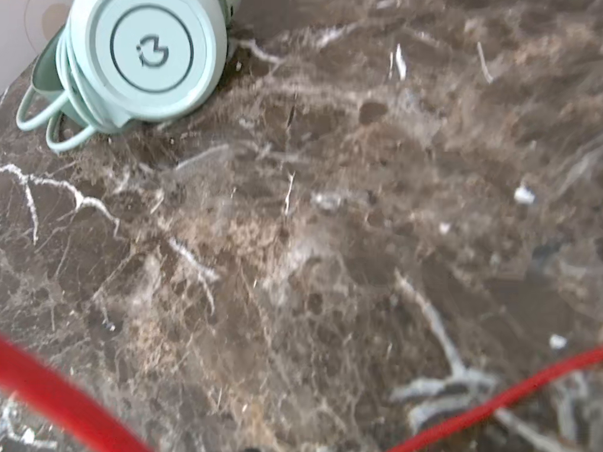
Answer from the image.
> Is it the case that the spot at (15, 208) is closer to the camera than the spot at (458, 208)?
No
> Please give distance of the spot at (458, 208) from the spot at (236, 133). Round it.
6 inches
> Estimate how far from the lens the spot at (250, 52) is. Round it.
12 inches
> What depth does the camera see the spot at (596, 149) at? Round it.
7 inches
